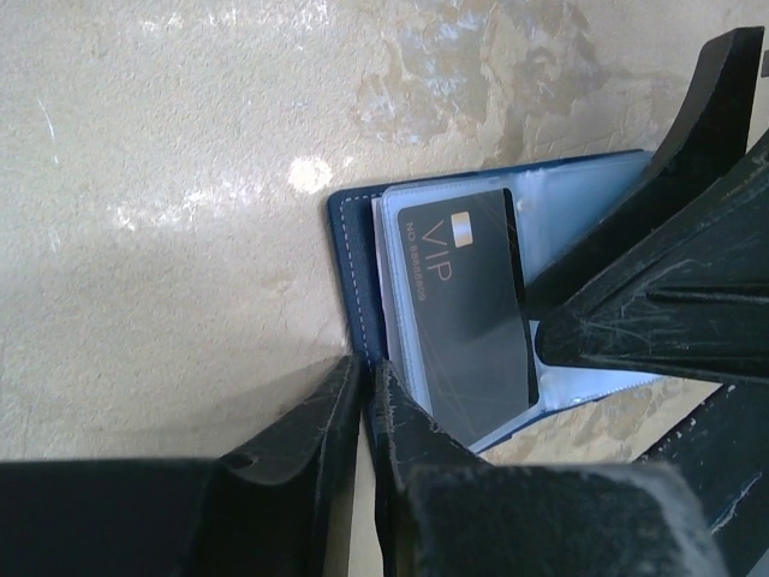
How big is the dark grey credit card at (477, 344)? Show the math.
Actual size ≈ 8.4 cm
Opposite edges: (452, 200), (493, 430)
Size in pixels = sqrt((493 - 452)^2 + (430 - 200)^2) = 234 px
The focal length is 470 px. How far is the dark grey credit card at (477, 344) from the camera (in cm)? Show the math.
Distance = focal length * actual size / size in pixels = 470 * 8.4 / 234 = 16.9 cm
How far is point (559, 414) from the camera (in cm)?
20.1
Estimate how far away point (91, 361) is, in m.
0.116
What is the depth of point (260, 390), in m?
0.138
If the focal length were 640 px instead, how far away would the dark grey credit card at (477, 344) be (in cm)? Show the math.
Distance = focal length * actual size / size in pixels = 640 * 8.4 / 234 = 23.0 cm
